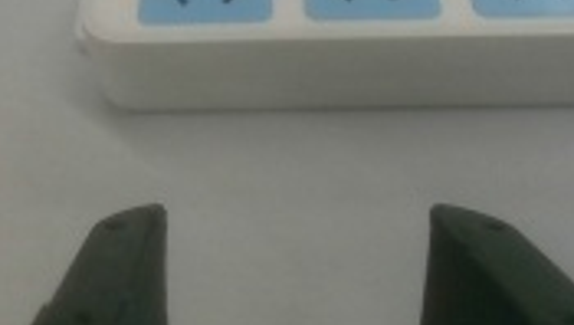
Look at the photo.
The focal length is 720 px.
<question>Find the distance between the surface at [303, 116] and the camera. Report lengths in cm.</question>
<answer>Roughly 20.3 centimetres from the viewpoint.</answer>
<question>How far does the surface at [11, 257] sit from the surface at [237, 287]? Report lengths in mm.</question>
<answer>Close to 58 millimetres.</answer>
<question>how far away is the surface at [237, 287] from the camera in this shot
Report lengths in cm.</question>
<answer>Approximately 17.2 centimetres.</answer>
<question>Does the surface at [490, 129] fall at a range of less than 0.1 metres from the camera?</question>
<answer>nope</answer>
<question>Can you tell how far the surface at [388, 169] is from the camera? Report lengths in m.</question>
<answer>The depth is 0.194 metres.</answer>
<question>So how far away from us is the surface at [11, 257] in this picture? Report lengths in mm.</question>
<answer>Maybe 175 millimetres.</answer>
